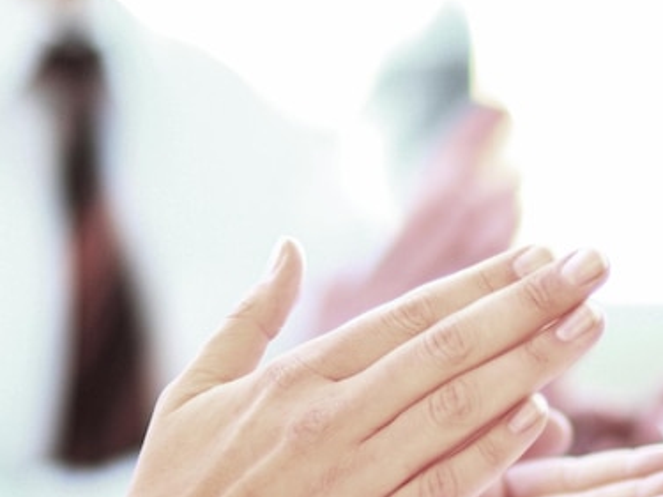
### From this vantage point, how far off is the tie knot?
around 122 centimetres

### Does the tie knot measure less than 10 centimetres from side to side? True or false?
true

